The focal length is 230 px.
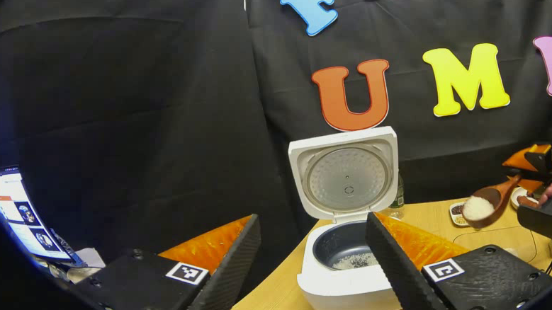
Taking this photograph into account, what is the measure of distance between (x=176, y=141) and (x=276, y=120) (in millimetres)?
439

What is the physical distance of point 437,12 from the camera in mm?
514

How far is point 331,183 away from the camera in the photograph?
491mm

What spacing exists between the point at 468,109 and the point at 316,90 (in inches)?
23.85

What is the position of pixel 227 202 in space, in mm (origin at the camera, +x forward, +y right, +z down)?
(862, -192, 212)

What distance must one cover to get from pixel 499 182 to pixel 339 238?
708 mm

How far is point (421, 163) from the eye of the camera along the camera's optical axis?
701 mm

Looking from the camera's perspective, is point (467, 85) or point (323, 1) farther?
point (323, 1)

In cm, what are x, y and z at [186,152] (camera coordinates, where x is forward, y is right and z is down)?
(75.5, -31.8, 0.1)

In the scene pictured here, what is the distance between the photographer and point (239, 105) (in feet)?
2.898

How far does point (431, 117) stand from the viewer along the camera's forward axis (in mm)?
651

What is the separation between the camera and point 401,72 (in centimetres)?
67.1

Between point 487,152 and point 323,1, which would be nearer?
point 487,152

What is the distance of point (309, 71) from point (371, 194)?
62.6cm

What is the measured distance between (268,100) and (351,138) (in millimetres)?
615

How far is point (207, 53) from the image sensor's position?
0.770 metres

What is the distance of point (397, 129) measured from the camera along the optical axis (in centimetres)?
72.6

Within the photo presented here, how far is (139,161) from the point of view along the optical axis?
64.3 centimetres

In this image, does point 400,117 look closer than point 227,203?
Yes

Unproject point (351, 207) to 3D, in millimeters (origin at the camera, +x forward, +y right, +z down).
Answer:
(520, 176, 152)

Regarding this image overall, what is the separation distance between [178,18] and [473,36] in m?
1.126
